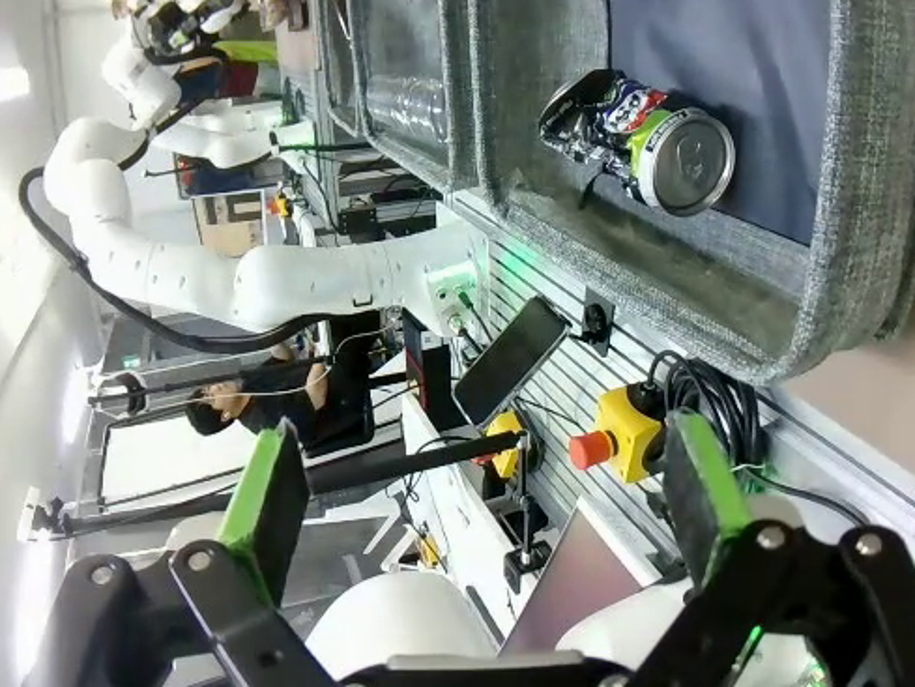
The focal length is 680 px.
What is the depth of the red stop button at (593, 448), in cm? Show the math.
Physical size ≈ 5.0 cm
Opposite edges: (569, 456), (614, 443)
Size in pixels = √((614 − 569)² + (456 − 443)²) = 47 px
Depth = focal length × physical size ÷ size in pixels = 680 × 5.0 ÷ 47 = 72.3 cm
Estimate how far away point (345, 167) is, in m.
2.595
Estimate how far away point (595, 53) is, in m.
0.441
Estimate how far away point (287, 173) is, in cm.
288.6
